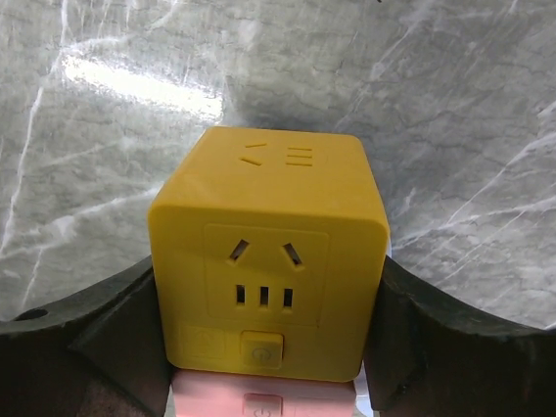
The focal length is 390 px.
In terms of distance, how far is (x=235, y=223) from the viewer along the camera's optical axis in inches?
3.61

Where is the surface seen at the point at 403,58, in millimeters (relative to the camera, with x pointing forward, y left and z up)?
(150, -50, 60)

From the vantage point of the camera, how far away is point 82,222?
204mm

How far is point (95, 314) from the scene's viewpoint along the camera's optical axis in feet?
0.25

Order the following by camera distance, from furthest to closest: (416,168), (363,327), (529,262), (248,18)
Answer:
(529,262)
(416,168)
(248,18)
(363,327)

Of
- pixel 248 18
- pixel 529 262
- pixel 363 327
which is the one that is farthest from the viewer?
pixel 529 262

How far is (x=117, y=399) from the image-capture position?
0.276 ft

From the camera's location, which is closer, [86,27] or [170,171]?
[86,27]

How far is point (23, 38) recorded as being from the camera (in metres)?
0.15

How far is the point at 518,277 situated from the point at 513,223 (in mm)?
37

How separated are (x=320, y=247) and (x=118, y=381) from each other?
53 mm

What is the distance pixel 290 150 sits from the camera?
0.12 meters

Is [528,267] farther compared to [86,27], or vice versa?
[528,267]

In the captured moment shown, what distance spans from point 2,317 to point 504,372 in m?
0.29

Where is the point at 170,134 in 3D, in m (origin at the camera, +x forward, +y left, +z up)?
(0.174, 0.048, 0.033)

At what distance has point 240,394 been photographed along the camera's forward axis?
0.12m

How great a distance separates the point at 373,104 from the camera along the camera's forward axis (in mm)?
160

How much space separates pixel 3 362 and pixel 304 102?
137 millimetres

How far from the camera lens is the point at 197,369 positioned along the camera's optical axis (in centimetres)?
12.0

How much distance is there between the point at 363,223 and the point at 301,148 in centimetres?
4.4

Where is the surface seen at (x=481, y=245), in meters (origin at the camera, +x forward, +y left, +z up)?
(0.195, -0.104, -0.019)

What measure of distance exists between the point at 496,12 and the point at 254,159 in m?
0.11

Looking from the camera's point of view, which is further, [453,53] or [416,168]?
[416,168]
